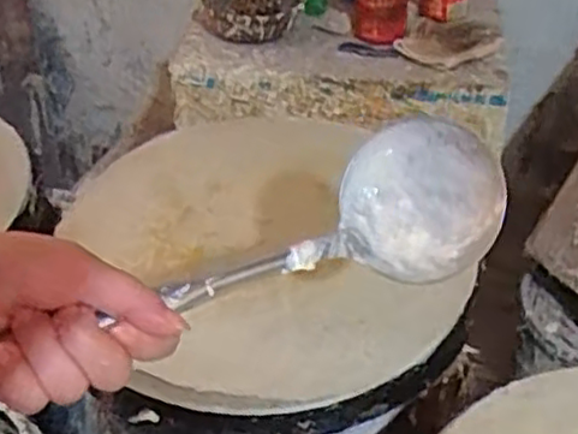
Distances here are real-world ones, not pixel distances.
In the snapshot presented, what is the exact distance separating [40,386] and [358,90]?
27.67 inches

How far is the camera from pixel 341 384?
1.996ft

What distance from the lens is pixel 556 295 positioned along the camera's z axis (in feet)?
4.297

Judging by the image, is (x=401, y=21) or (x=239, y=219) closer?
(x=239, y=219)

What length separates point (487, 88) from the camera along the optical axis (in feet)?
3.174

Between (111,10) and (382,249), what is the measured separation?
145.7 cm

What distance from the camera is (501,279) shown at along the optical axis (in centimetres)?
186.0

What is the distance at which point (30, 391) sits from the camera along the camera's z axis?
0.352 metres

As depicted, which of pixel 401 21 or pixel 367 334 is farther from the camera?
pixel 401 21

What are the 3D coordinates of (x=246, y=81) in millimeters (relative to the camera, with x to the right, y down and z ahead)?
(-54, -174, 1017)

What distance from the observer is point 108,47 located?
1.830 metres

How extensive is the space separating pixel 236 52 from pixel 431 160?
617mm

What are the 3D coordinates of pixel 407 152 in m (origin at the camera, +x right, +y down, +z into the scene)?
(0.070, -0.038, 0.465)

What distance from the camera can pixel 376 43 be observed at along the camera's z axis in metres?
1.038

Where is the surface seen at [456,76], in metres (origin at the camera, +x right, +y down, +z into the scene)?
(0.205, -0.173, 0.970)

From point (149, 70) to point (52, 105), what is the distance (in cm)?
25.1

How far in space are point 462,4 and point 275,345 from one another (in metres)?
0.664

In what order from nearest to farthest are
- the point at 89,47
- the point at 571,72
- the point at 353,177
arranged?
the point at 353,177 < the point at 571,72 < the point at 89,47

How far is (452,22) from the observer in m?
1.075

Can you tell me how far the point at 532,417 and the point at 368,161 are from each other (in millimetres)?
244

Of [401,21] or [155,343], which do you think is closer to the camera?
[155,343]

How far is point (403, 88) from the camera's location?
3.214 feet

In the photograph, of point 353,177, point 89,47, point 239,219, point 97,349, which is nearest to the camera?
point 97,349
